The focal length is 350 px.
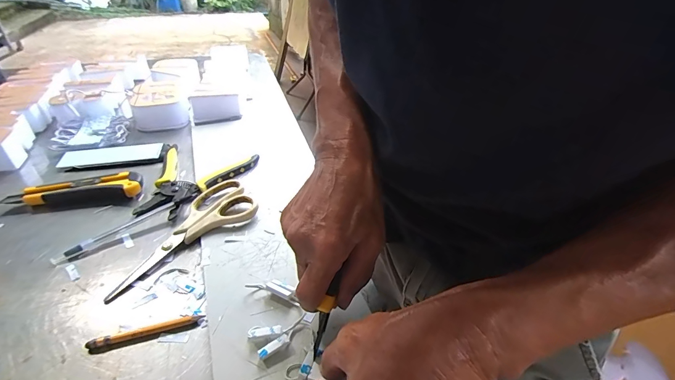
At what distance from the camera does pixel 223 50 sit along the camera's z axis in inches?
34.32

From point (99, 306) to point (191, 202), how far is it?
0.151m

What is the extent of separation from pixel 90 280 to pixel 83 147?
0.274m

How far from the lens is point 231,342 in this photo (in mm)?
297

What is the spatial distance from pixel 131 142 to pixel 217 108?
0.482ft

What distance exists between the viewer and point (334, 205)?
269 millimetres

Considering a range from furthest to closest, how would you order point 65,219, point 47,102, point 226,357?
point 47,102, point 65,219, point 226,357

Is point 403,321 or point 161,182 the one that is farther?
point 161,182

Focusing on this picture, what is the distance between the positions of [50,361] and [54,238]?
16.1cm

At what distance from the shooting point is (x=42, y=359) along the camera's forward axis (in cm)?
28.7

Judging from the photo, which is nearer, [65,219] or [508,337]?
[508,337]

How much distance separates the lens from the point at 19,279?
0.351 m

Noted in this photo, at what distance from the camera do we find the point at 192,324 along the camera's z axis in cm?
31.1

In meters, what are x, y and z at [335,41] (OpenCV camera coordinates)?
(-0.002, -0.139, 0.333)

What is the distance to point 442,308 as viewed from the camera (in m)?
0.197

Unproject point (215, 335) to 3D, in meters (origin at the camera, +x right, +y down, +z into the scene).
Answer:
(-0.104, 0.123, 0.301)

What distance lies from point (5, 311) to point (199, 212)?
187 millimetres

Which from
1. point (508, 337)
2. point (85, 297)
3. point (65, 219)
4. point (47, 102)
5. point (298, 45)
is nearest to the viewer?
point (508, 337)

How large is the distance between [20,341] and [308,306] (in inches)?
9.74

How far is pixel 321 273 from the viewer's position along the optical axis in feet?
0.854

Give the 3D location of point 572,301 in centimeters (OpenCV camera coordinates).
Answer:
(12.5, 5.9, 18.8)

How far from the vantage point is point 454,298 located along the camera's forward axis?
200 millimetres

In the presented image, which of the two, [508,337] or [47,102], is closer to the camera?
[508,337]
